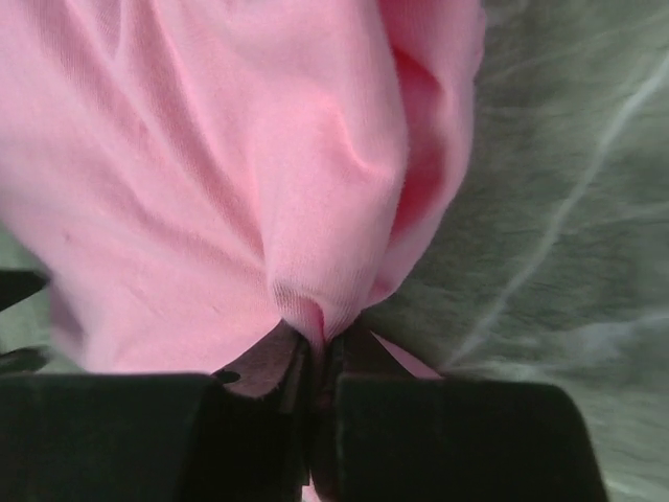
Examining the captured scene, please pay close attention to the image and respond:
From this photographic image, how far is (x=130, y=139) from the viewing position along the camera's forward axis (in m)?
0.15

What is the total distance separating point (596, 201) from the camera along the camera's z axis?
0.10m

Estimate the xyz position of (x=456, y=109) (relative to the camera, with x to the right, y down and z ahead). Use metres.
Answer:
(0.028, -0.034, 0.100)

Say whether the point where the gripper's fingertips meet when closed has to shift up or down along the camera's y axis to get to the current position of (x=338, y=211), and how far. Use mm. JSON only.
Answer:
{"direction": "up", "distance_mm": 28}

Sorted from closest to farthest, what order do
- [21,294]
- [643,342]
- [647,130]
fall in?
[647,130] < [643,342] < [21,294]

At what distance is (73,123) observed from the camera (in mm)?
166

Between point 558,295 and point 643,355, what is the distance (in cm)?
2.7

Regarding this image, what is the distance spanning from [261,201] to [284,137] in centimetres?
2.3

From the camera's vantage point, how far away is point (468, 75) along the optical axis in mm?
97

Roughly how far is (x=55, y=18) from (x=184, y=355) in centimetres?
14.7

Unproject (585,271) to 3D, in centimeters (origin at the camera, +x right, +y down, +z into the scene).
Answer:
(6.4, 0.6, 10.8)

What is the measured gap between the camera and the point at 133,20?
0.13 metres

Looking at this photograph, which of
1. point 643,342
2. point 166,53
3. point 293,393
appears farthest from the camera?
point 166,53

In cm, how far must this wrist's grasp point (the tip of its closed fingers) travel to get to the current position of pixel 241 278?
3.5

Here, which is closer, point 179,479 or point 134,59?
point 179,479

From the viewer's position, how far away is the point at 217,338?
0.18 metres

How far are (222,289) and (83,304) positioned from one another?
0.12 meters

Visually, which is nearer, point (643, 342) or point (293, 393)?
point (293, 393)

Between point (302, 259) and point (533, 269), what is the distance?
0.211ft

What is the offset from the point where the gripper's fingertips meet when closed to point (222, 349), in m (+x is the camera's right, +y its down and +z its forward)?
(-0.048, 0.026, 0.034)

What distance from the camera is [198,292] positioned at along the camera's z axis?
17.5 cm

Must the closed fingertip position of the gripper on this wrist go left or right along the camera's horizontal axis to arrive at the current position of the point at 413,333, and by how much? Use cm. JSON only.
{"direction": "right", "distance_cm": 3.1}

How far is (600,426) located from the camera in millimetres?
129

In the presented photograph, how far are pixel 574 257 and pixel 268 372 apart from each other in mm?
84

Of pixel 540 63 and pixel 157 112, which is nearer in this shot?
pixel 540 63

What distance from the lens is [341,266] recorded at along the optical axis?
0.11 metres

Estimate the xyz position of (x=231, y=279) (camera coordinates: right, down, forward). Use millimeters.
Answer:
(-43, 12, 160)
